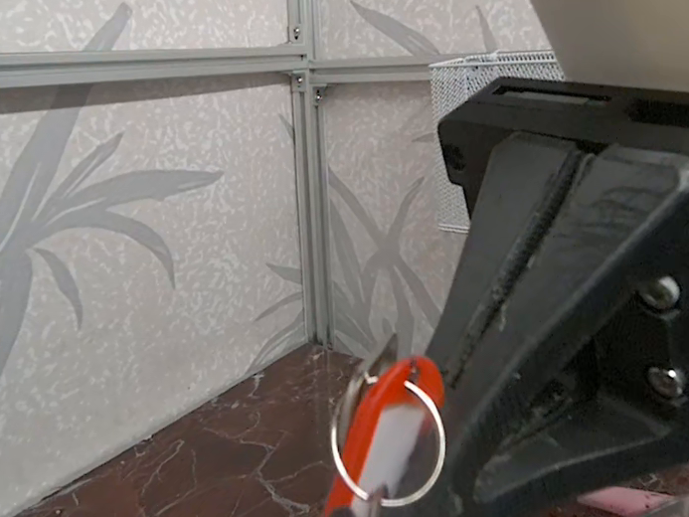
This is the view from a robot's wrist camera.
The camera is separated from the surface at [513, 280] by 5.2 inches.
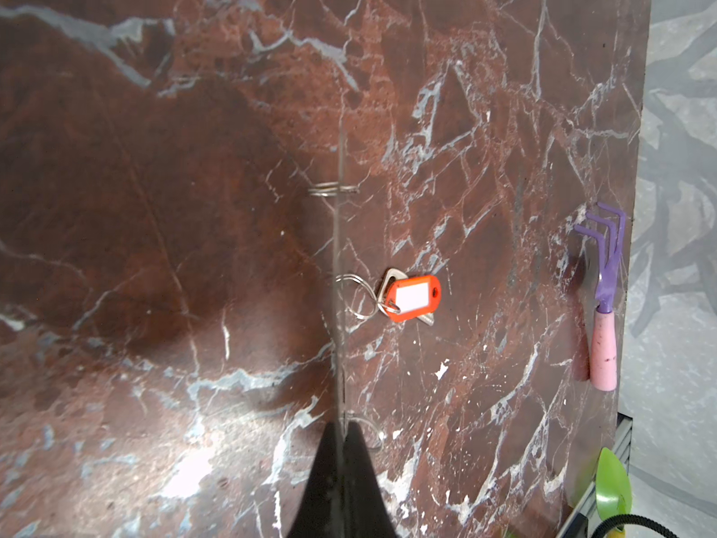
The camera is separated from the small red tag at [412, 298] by 7.0 inches.
